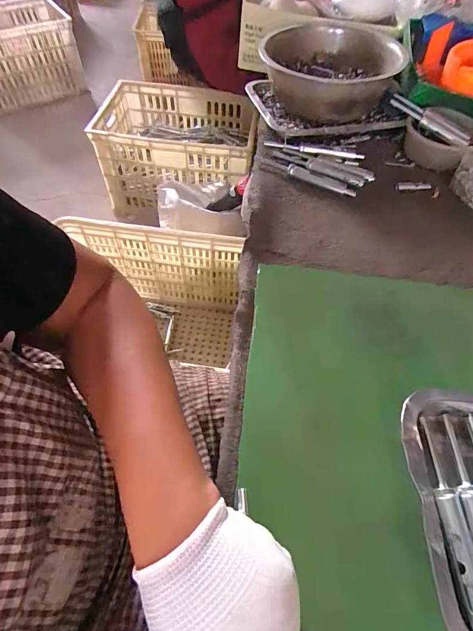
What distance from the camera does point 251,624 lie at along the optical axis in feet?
0.620

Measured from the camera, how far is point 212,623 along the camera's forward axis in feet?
0.620

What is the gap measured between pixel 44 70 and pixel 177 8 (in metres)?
0.726

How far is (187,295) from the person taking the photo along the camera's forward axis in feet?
3.473

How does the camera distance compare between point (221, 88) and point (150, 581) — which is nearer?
point (150, 581)

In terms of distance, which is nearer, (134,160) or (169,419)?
(169,419)

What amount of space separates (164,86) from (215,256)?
74.6 cm

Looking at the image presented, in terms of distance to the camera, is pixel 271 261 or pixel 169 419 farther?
pixel 271 261

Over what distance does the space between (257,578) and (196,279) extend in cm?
83.8

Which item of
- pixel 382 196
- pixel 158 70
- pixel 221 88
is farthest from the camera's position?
pixel 158 70

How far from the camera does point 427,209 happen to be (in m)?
0.499

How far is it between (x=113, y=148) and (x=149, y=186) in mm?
155

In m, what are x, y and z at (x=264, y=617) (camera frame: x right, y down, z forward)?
(0.015, 0.159, 0.192)

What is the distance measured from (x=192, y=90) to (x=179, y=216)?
1.769ft

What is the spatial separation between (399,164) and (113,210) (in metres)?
0.998

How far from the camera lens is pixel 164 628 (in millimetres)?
193

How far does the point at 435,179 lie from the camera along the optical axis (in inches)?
20.74

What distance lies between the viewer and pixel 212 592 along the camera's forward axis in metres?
0.194

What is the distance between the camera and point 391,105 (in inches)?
22.72

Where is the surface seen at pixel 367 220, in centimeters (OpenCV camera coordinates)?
(17.5, -12.8, 47.1)

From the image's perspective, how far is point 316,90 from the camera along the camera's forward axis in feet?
1.645

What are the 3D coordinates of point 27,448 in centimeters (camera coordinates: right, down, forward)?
(-13.1, 8.3, 22.6)

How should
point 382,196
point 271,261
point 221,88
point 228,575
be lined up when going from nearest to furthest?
point 228,575
point 271,261
point 382,196
point 221,88
